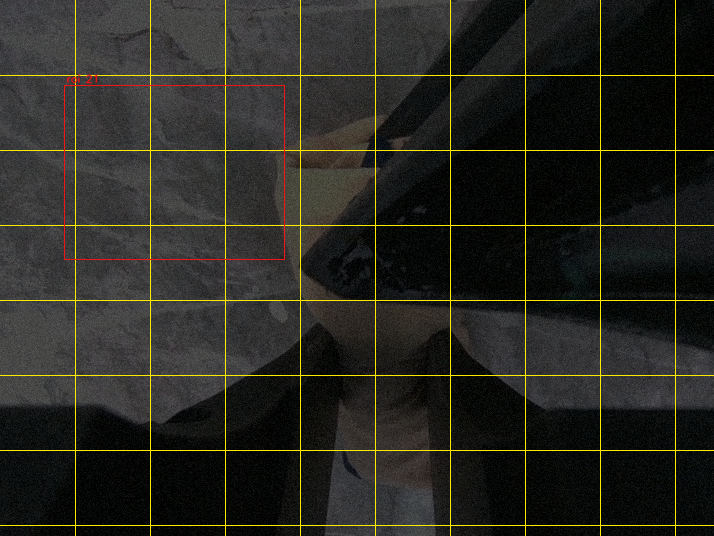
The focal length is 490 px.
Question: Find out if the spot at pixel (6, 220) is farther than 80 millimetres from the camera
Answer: Yes.

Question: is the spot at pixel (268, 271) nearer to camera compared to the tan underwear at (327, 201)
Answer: No.

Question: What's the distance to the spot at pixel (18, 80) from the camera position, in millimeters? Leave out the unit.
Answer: 129

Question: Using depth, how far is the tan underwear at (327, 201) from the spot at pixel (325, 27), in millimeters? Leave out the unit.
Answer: 50

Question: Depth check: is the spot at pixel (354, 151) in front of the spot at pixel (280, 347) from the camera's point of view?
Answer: Yes.

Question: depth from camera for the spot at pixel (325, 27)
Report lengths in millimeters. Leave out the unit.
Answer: 122

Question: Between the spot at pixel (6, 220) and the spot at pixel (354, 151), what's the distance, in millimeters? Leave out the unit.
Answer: 104

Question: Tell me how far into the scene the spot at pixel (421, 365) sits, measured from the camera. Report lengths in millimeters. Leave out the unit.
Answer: 128

